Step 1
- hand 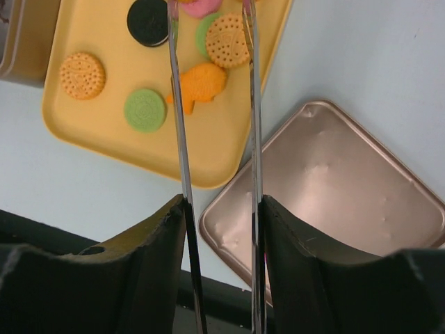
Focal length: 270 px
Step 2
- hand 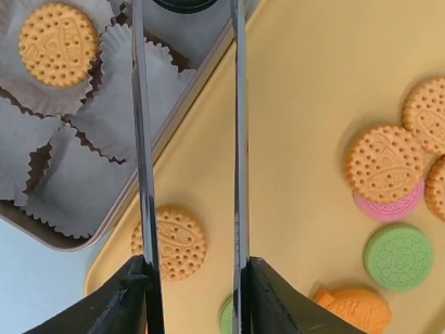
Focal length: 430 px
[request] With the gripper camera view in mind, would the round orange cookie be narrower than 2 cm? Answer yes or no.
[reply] No.
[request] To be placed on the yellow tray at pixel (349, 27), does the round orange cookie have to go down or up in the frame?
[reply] Up.
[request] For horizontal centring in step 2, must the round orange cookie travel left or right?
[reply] Left.
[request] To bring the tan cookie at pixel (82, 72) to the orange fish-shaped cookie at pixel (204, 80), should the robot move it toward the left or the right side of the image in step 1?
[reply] Right.
